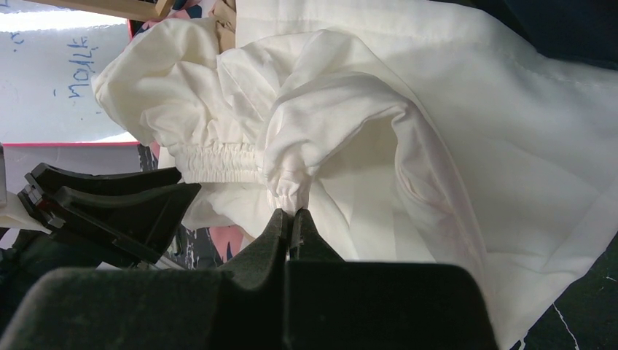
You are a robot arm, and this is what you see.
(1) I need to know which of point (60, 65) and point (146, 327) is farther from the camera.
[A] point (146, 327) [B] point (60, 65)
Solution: [B]
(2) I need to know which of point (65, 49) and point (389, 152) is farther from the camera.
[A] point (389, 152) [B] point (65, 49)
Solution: [B]
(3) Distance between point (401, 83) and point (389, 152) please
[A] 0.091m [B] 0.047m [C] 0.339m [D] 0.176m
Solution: [B]
